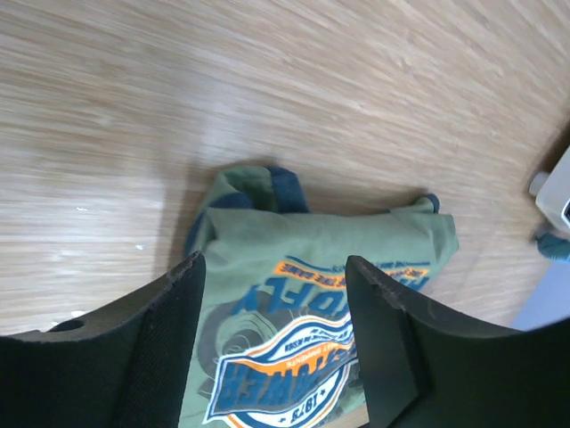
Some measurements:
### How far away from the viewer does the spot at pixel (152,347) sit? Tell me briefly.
About 8.6 centimeters from the camera.

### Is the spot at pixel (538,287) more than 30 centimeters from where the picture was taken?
yes

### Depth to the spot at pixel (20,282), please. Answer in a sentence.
I'd say 17.0 centimeters.

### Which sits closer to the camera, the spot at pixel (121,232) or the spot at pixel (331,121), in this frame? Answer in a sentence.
That's the spot at pixel (121,232).

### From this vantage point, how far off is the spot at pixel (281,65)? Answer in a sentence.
I'd say 18.8 centimeters.

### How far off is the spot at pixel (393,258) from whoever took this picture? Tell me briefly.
Looks like 25.4 centimeters.

